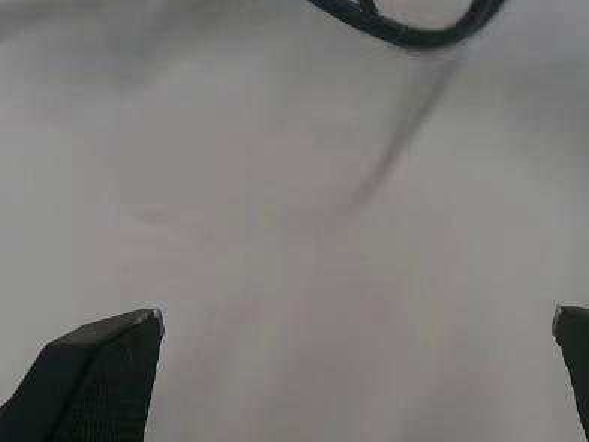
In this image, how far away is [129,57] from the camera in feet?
0.955

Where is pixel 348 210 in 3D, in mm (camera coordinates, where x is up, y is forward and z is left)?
(4, 238, -22)

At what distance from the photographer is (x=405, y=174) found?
0.258 metres

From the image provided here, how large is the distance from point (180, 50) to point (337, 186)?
0.113 m

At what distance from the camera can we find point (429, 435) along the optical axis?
0.552 feet

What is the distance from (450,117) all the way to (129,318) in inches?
9.06

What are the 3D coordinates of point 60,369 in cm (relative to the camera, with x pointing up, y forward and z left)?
(-1.8, 7.1, 2.8)

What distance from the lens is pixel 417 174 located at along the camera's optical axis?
259mm

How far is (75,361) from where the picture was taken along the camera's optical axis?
7.3cm

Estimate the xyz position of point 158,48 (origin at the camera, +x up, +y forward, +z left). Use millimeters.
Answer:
(83, 298, 65)

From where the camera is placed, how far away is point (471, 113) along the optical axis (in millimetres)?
295

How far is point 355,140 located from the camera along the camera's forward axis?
0.886 feet

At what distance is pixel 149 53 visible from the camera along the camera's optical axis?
0.295m

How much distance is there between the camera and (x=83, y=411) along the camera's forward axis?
0.068 m
